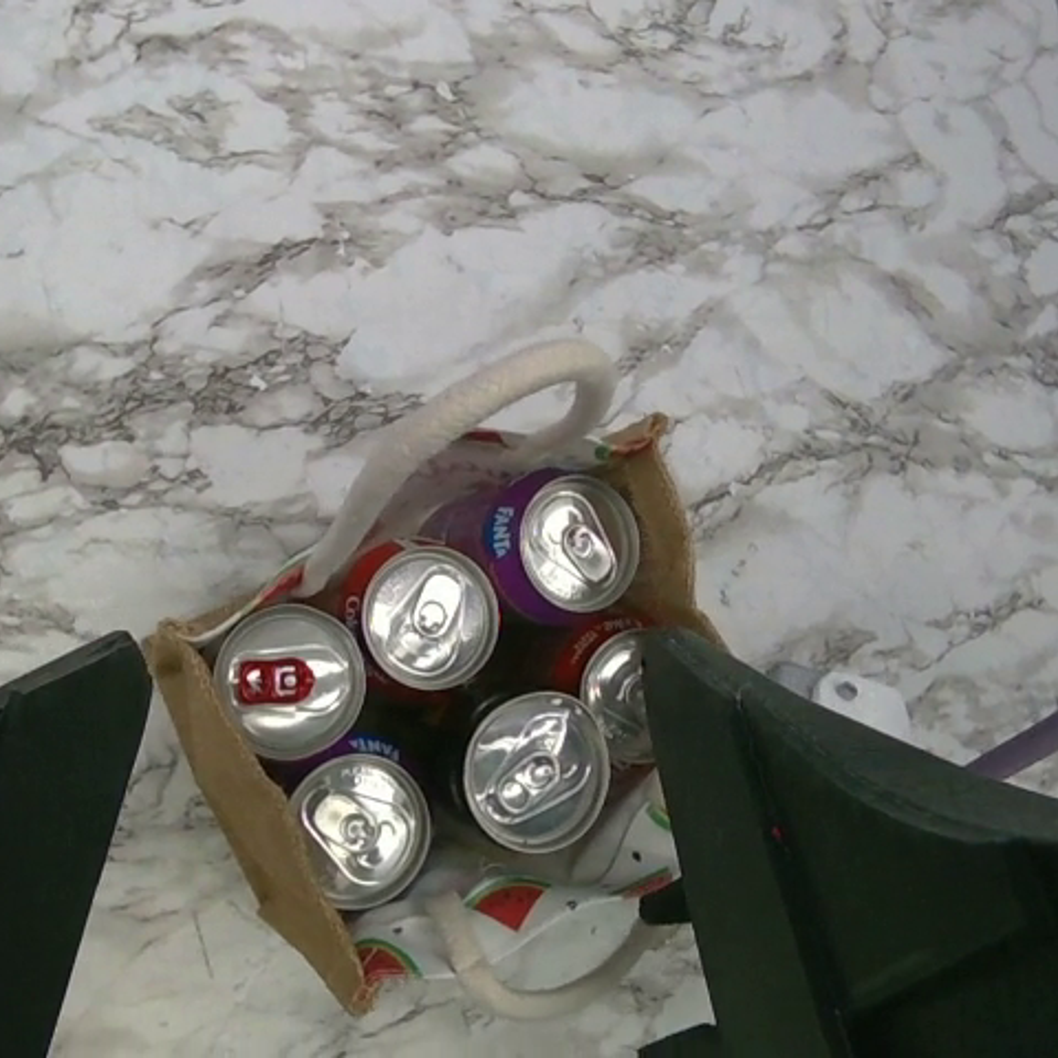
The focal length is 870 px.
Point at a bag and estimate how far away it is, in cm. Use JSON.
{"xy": [474, 909], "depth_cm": 29.8}
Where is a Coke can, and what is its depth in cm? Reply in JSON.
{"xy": [419, 607], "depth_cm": 32.2}
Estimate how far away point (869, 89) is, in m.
0.58
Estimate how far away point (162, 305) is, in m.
0.42
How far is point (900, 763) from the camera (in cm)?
8.6
